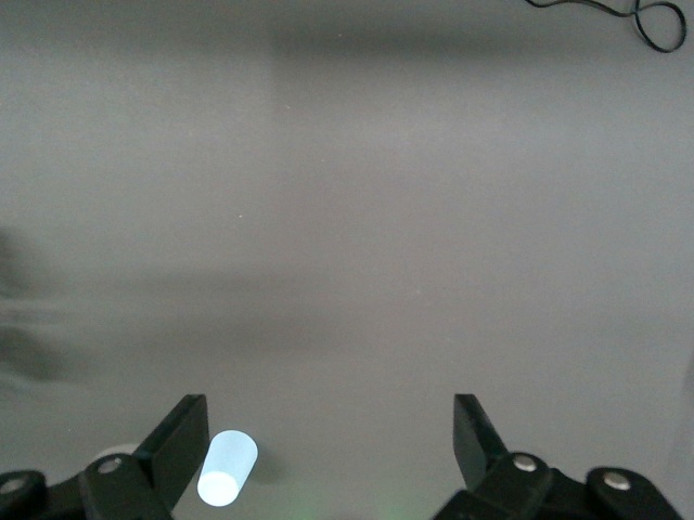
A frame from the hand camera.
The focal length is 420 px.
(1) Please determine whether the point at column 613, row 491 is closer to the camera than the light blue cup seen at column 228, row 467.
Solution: Yes.
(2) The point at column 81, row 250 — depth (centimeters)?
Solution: 58.9 cm.
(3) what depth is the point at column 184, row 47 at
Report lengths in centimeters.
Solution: Around 52.8 cm.
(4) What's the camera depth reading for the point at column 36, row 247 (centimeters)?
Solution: The depth is 58.7 cm.
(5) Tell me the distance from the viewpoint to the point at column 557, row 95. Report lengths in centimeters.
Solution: The camera is 54.6 cm from the point at column 557, row 95.
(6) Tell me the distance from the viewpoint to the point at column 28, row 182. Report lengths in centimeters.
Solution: Estimated at 56.6 cm.
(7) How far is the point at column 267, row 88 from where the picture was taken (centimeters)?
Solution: Around 54.1 cm.
